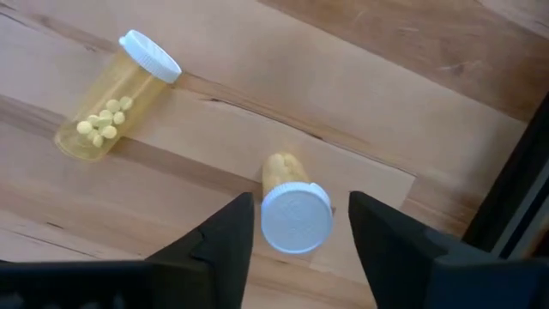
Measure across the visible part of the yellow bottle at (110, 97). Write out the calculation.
Real size: about 2.7 cm
Edges: (94, 83), (136, 121)
Apparent size = sqrt((136 - 94)^2 + (121 - 83)^2) = 57 px
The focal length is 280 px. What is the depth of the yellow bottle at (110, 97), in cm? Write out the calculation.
Distance from the camera = focal length * real size / apparent size = 280 * 2.7 / 57 = 13.3 cm
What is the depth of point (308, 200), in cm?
10.1
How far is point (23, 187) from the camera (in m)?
0.152
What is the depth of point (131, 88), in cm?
14.1
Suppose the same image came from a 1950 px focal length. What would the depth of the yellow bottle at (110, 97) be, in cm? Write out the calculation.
Distance from the camera = focal length * real size / apparent size = 1950 * 2.7 / 57 = 92.4 cm
